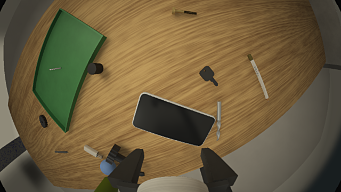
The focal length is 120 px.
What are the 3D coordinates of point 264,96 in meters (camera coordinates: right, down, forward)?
(0.222, 0.002, 0.219)

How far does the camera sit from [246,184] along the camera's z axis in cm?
152.5

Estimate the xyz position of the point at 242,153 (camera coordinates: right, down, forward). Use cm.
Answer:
(99.9, 80.6, 130.2)

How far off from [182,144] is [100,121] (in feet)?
0.60

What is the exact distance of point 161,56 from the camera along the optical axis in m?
0.20

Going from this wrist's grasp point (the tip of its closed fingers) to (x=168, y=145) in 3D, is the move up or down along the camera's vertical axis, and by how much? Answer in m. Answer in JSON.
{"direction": "down", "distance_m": 0.041}

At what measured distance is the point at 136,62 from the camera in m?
0.20

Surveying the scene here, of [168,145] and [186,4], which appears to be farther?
[168,145]

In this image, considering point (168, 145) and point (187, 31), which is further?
point (168, 145)

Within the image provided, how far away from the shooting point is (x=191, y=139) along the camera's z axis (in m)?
0.23

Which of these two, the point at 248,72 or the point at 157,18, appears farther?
the point at 248,72

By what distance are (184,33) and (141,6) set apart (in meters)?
0.10

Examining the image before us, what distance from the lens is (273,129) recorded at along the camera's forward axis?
124.1 centimetres

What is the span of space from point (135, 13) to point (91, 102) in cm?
20.2

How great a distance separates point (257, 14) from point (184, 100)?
0.885 ft

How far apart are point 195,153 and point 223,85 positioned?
16.1cm

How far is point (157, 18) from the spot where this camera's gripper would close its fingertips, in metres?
0.22

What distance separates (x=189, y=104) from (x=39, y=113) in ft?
1.61

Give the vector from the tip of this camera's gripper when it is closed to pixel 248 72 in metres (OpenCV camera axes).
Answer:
(0.159, -0.115, 0.083)

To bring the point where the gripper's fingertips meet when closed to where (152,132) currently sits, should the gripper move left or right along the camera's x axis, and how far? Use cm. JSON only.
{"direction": "left", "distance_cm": 3.7}

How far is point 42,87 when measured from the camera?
0.20 m

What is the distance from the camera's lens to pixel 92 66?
17.4 centimetres

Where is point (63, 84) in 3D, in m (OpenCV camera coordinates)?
(-0.257, -0.026, 0.202)

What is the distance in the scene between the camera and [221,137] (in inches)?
9.39

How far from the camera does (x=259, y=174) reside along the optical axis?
58.24 inches
